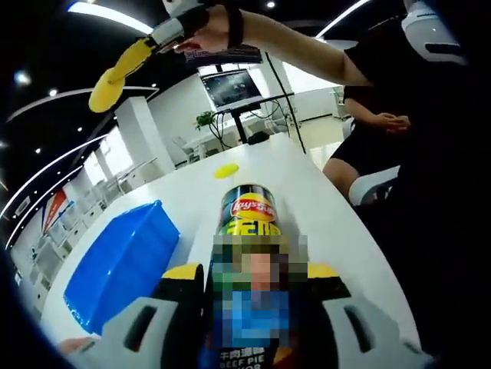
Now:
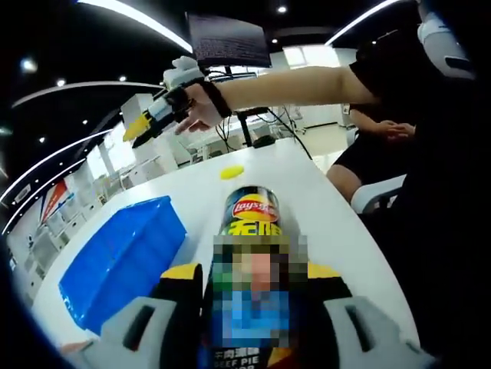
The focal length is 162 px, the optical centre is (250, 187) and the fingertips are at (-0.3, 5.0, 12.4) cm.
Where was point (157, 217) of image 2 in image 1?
[150, 221]
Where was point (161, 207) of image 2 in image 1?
[153, 211]
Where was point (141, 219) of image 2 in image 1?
[135, 224]
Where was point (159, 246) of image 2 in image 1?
[154, 249]
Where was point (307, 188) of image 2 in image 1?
[303, 184]
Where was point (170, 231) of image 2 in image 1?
[164, 234]
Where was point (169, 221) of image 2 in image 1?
[162, 224]
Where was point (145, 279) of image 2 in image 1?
[143, 281]
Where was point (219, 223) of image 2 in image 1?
[216, 223]
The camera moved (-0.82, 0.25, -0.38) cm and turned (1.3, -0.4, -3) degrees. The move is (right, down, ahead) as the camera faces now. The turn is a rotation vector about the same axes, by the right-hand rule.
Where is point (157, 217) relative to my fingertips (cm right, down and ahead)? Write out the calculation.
In image 1: (150, 221)
Lens distortion: too large to triangulate
Depth ≈ 19.7 cm
Right of the camera ≈ -13.1 cm
Down from the camera ≈ 4.2 cm
Offset = (right, down, depth) − fingertips = (-13.1, 4.2, 19.7) − (-0.3, 5.0, 12.4) = (-12.8, -0.8, 7.3) cm
Would the fingertips close on that exact spot? no
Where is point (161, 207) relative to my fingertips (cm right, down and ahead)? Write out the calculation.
In image 1: (153, 211)
Lens distortion: too large to triangulate
Depth ≈ 20.6 cm
Right of the camera ≈ -12.9 cm
Down from the camera ≈ 2.9 cm
Offset = (right, down, depth) − fingertips = (-12.9, 2.9, 20.6) − (-0.3, 5.0, 12.4) = (-12.6, -2.1, 8.2) cm
Would the fingertips close on that exact spot? no
